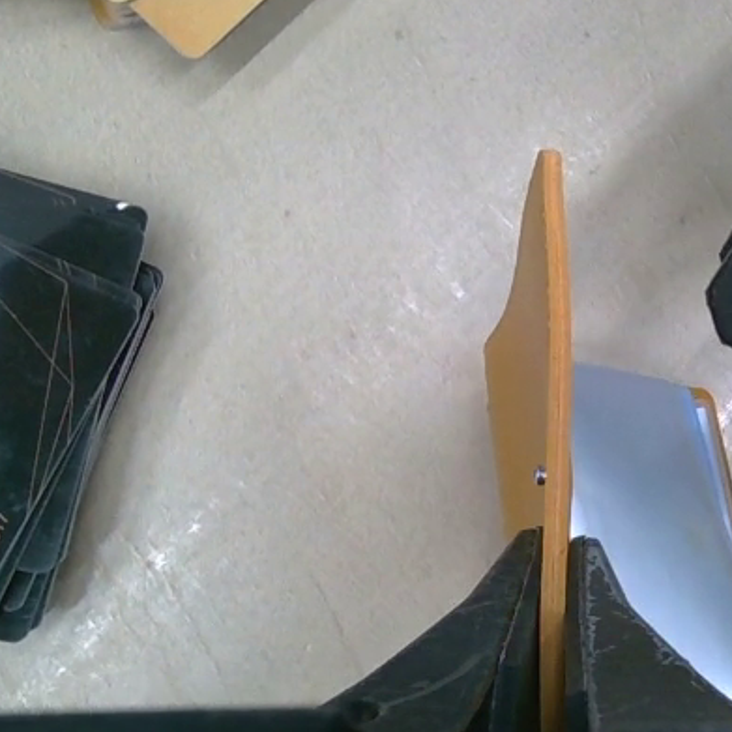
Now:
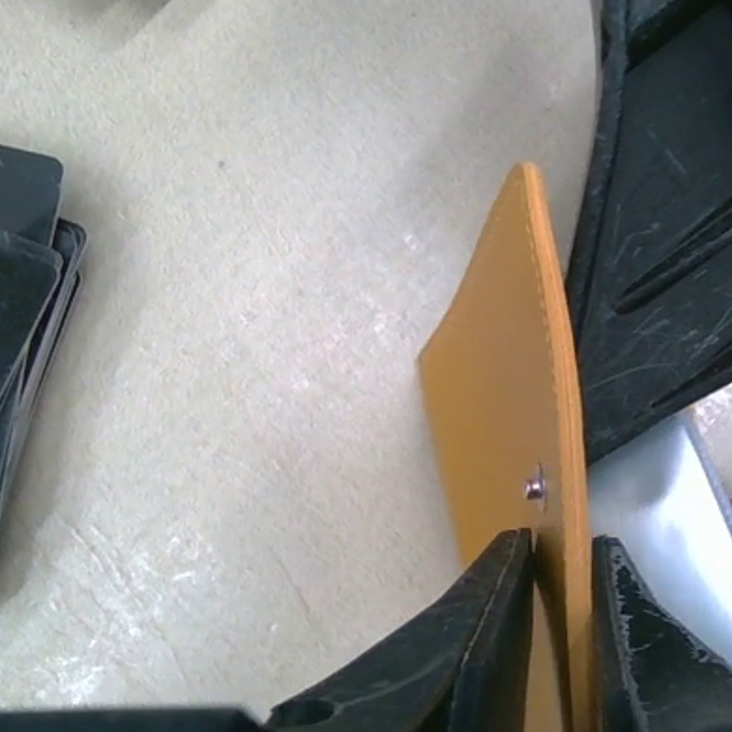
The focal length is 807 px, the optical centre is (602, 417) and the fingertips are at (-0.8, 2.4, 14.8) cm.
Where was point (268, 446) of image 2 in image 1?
[314, 477]
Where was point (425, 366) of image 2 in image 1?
[464, 410]
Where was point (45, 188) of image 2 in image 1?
[130, 234]
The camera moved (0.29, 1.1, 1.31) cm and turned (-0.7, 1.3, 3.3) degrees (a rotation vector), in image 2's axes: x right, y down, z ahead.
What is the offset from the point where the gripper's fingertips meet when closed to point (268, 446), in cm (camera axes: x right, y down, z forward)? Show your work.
In image 1: (314, 477)
Lens distortion: small
With the camera's turn undone = (314, 477) rotated by (0.7, -1.3, -3.3) degrees = (297, 485)
Disparity in y = 485 − 446 = 39 px
Pixels from centre = 485 − 417 = 68 px
Depth = (focal length × move down − pixels from centre × move ahead) ÷ disparity = (807 × 1.1 − 68 × 1.31) ÷ 39 = (887.7 − 89.08) ÷ 39 = 798.62 ÷ 39 = 20.5 cm
Right of the camera = (x − centre x) × depth ÷ focal length = (268 − 602) × 20.5 ÷ 807 = -8.5 cm
Down from the camera = (y − centre y) × depth ÷ focal length = (446 − 417) × 20.5 ÷ 807 = 0.7 cm
From the fingertips = (right, down, depth) − fingertips = (-8.5, 0.7, 20.5) − (-0.8, 2.4, 14.8) = (-7.7, -1.7, 5.7) cm
If I closed now, would that point be between the fingertips? no
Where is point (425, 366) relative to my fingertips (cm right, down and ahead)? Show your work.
In image 1: (464, 410)
Lens distortion: small
With the camera's turn undone = (464, 410) rotated by (0.7, -1.3, -3.3) degrees = (445, 409)
Disparity in y = 409 − 366 = 43 px
Pixels from centre = 409 − 417 = -8 px
Depth = (focal length × move down − pixels from centre × move ahead) ÷ disparity = (807 × 1.1 − (-8) × 1.31) ÷ 43 = (887.7 − (-10.48)) ÷ 43 = 898.18 ÷ 43 = 20.9 cm
Right of the camera = (x − centre x) × depth ÷ focal length = (425 − 602) × 20.9 ÷ 807 = -4.6 cm
Down from the camera = (y − centre y) × depth ÷ focal length = (366 − 417) × 20.9 ÷ 807 = -1.3 cm
From the fingertips = (right, down, depth) − fingertips = (-4.6, -1.3, 20.9) − (-0.8, 2.4, 14.8) = (-3.8, -3.7, 6.1) cm
If I closed now, would that point be between the fingertips? no
